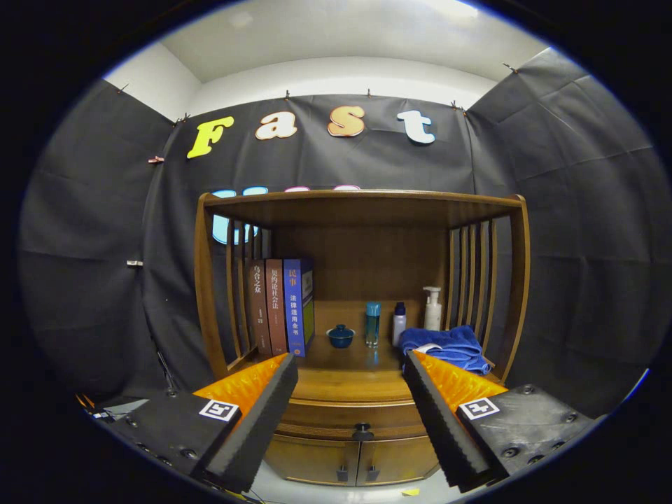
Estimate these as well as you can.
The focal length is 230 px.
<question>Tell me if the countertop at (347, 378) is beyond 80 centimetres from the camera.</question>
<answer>no</answer>
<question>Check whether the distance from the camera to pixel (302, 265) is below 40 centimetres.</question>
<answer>no</answer>
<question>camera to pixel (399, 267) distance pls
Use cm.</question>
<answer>Depth: 65.5 centimetres.</answer>
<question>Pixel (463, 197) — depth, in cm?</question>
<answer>Close to 31.4 centimetres.</answer>
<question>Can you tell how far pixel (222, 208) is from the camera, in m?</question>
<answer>Depth: 0.392 metres.</answer>
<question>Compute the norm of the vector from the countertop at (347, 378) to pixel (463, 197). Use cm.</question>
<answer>42.9 centimetres</answer>
